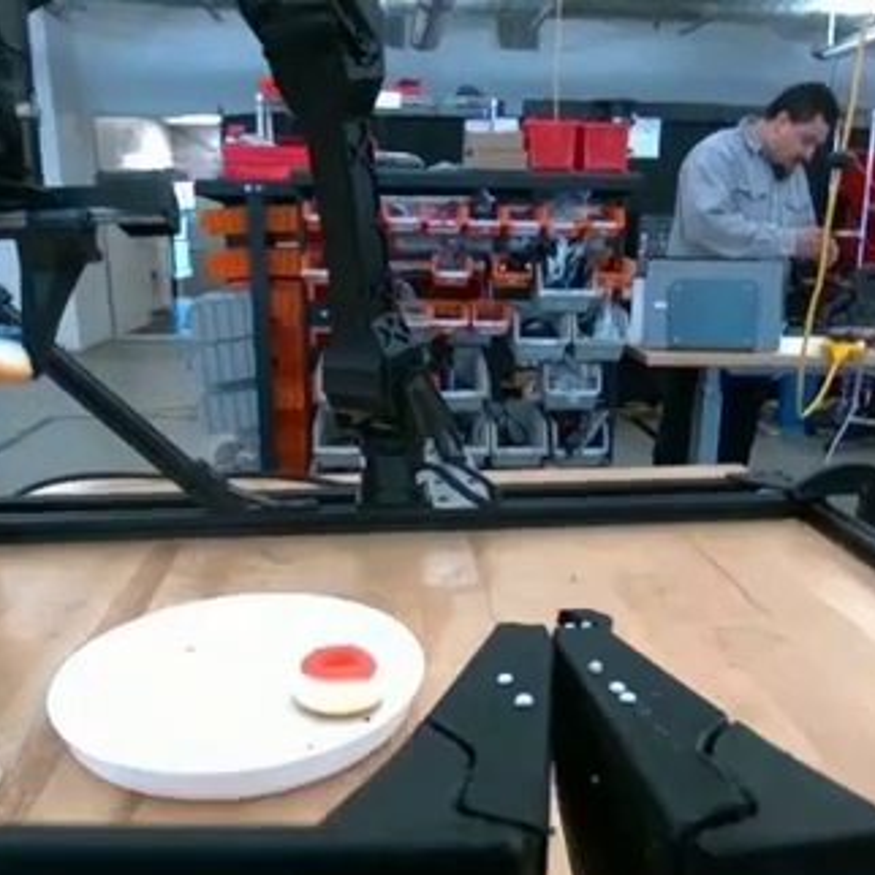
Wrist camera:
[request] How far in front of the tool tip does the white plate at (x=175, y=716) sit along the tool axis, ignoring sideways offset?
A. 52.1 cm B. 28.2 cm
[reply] B
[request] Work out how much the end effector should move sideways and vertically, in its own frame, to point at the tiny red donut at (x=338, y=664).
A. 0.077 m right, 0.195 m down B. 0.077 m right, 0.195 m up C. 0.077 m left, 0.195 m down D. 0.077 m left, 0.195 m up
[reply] C
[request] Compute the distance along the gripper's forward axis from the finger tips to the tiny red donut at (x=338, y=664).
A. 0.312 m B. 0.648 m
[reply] A
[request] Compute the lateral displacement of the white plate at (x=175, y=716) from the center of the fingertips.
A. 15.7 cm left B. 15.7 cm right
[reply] A
